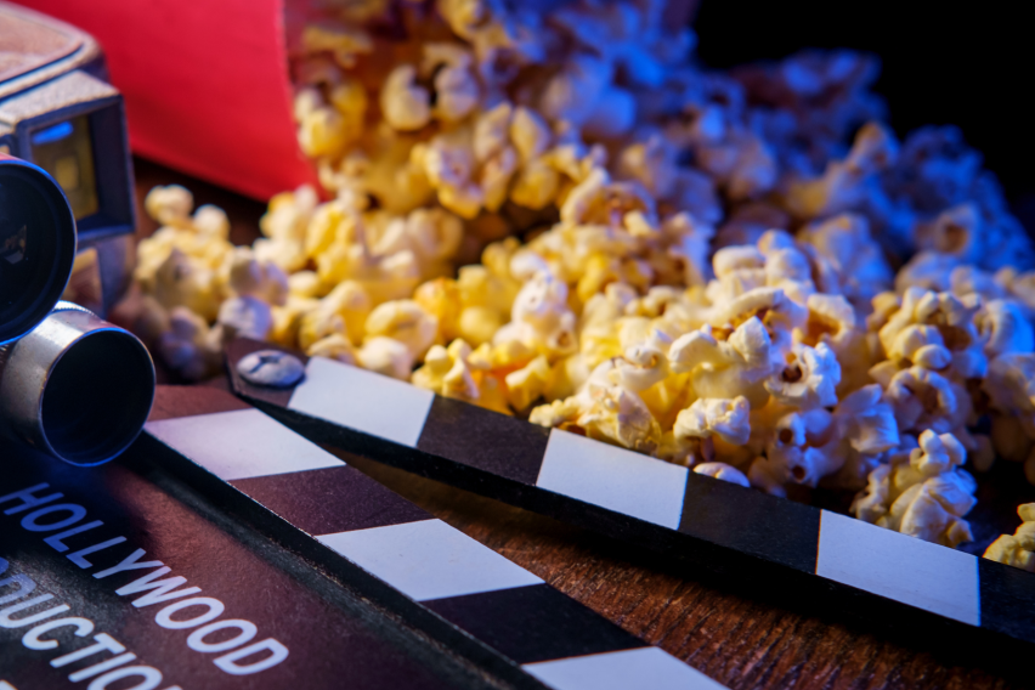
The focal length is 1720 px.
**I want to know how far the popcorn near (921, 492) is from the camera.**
29.3 centimetres

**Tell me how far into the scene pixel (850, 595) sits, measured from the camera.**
27.4 centimetres

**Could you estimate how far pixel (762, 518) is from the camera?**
28.8 centimetres

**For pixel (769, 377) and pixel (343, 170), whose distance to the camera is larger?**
pixel (343, 170)

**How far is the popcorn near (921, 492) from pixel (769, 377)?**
3.2 centimetres

